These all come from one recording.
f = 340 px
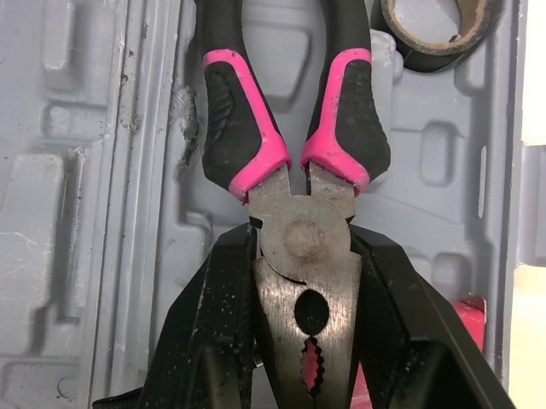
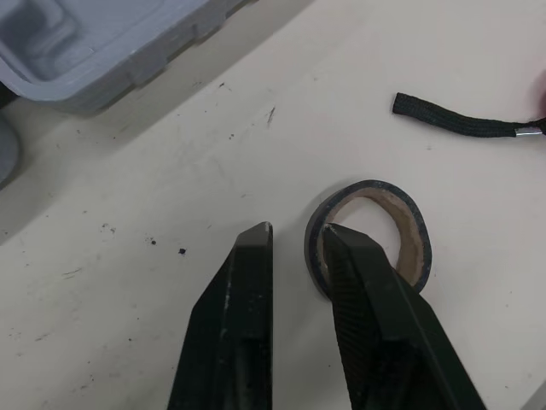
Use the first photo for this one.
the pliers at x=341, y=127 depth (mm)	85
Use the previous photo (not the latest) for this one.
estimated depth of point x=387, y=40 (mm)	113
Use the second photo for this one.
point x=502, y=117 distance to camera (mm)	129
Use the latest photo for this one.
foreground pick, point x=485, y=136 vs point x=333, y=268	point x=333, y=268
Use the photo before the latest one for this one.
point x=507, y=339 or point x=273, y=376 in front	point x=273, y=376
